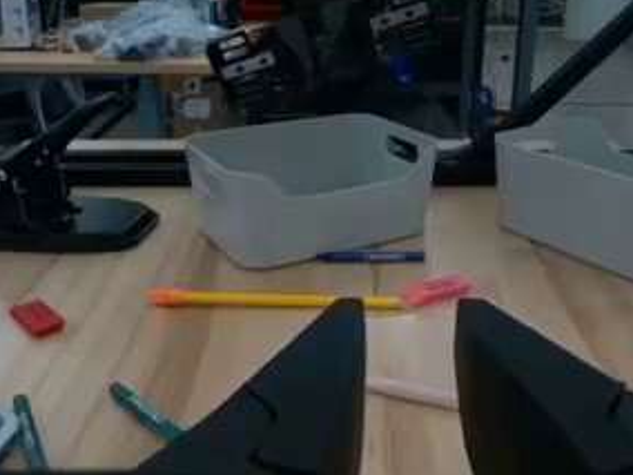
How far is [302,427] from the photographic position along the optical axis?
0.220 ft

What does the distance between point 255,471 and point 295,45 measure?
20.70 inches

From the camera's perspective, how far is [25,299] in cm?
53.2

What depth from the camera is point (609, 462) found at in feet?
0.20

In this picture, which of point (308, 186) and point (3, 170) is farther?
point (308, 186)

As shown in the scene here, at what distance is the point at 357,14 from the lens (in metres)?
0.56

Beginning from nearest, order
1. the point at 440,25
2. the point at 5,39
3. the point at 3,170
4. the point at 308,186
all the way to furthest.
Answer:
the point at 440,25 < the point at 3,170 < the point at 308,186 < the point at 5,39

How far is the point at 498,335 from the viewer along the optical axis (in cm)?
9.0

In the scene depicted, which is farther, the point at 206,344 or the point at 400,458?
the point at 206,344

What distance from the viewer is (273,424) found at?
0.222 feet

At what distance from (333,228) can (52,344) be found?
0.744 feet

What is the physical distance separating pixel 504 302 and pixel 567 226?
0.11m

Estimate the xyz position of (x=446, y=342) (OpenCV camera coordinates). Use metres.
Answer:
(0.086, 0.068, 0.471)

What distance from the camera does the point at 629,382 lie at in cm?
42.5

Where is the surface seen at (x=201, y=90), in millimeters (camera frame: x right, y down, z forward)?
(-314, -407, 2003)

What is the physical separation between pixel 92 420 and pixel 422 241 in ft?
1.06

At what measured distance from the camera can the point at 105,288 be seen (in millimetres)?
550

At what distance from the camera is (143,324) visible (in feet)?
1.64

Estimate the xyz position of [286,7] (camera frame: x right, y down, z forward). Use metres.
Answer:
(-0.024, -0.184, 0.575)

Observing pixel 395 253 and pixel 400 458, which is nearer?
pixel 400 458

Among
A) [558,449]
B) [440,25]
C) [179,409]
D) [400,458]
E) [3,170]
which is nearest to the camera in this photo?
[558,449]

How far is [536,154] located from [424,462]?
321mm

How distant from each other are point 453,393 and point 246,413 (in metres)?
0.37
